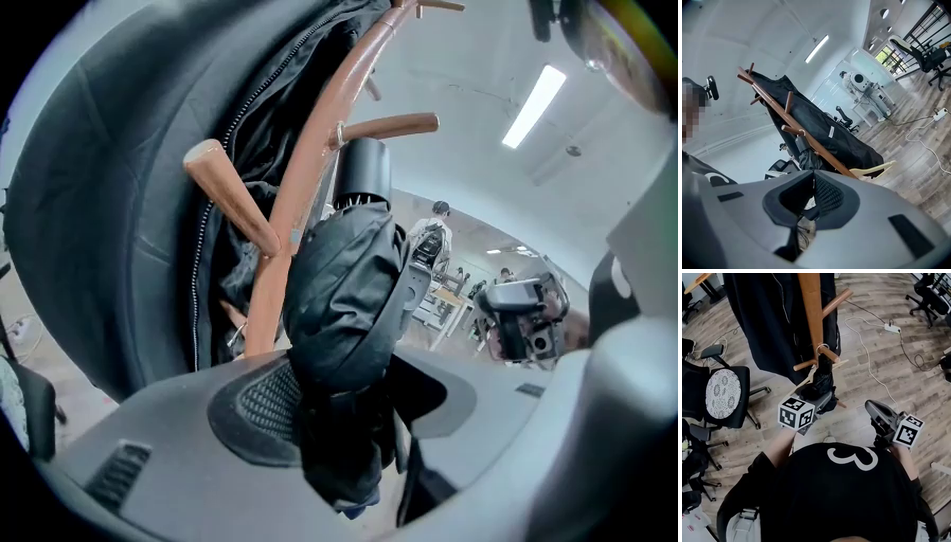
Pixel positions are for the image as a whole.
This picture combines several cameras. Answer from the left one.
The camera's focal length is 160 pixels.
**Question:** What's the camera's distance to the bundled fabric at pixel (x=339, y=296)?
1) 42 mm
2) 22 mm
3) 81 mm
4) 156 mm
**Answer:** 3

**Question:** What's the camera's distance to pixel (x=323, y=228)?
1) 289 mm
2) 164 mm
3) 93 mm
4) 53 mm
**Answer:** 3

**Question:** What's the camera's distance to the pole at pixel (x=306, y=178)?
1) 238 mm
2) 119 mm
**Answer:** 2

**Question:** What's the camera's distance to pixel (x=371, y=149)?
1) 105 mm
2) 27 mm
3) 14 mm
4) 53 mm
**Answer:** 1

